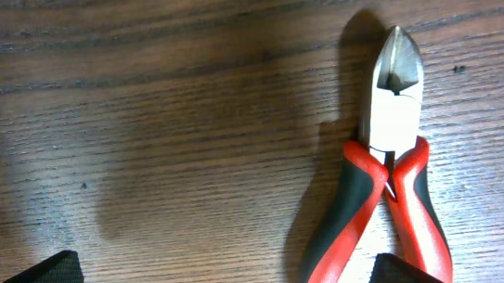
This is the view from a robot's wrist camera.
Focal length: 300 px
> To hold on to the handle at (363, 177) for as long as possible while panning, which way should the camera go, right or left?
right
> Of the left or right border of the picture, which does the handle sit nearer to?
right
